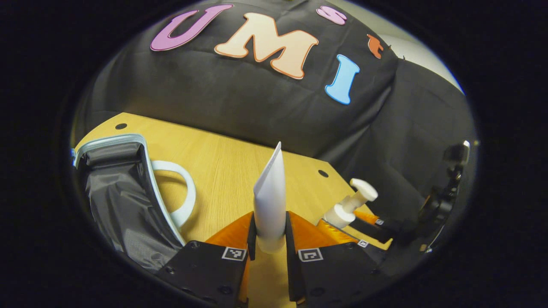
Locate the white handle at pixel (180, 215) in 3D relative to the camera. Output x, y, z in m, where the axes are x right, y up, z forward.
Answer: (-0.135, -0.096, 0.145)
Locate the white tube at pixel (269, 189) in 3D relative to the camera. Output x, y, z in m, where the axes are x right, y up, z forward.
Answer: (-0.003, -0.026, 0.093)
